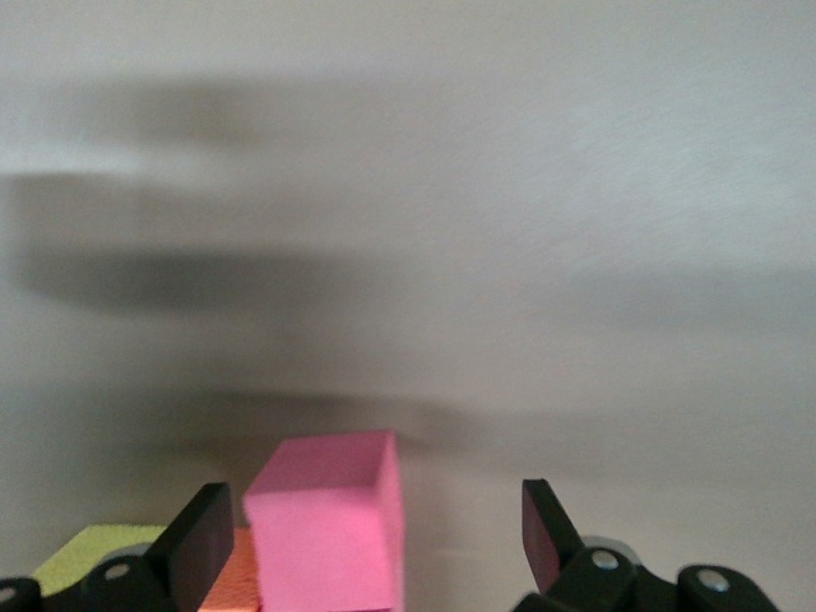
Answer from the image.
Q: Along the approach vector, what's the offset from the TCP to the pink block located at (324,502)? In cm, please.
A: 2.6 cm
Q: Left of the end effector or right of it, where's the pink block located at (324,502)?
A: Left
